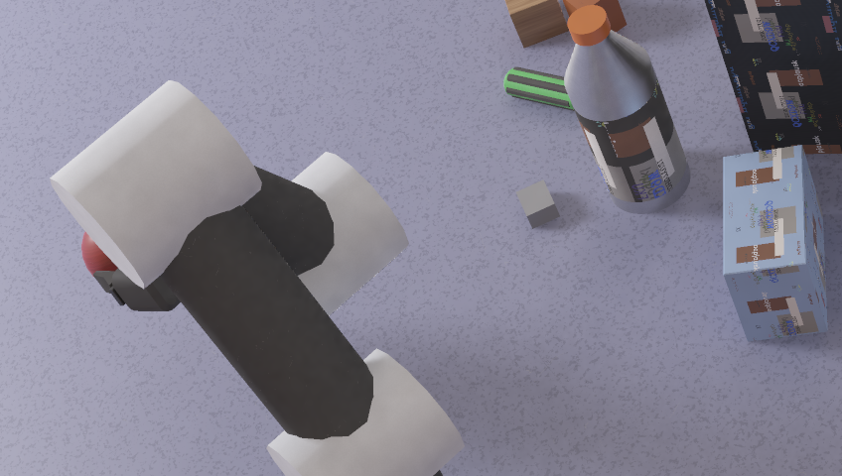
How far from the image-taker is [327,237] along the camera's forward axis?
4.437ft

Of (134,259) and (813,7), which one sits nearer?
(134,259)

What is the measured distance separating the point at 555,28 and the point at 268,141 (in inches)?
10.96

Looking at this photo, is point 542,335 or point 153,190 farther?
point 542,335

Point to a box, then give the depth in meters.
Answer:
(773, 244), 1.427 meters

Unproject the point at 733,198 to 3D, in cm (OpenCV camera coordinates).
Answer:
(23.0, -2.9, 146.6)

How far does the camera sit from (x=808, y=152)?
1.577 meters

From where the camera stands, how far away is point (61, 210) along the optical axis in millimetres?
1840

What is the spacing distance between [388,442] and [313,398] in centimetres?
5.8

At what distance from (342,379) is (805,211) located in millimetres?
384

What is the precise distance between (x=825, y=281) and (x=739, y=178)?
10.4 centimetres

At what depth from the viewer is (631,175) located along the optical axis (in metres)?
1.563

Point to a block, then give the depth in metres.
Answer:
(537,204), 1.621 metres

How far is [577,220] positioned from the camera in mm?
1618

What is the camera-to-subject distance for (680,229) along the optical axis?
5.168ft

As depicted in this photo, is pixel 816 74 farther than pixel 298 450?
Yes

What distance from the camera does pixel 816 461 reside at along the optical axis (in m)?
1.399

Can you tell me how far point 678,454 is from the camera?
1441 millimetres

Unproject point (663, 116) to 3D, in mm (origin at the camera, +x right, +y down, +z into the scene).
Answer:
(188, -94, 1543)
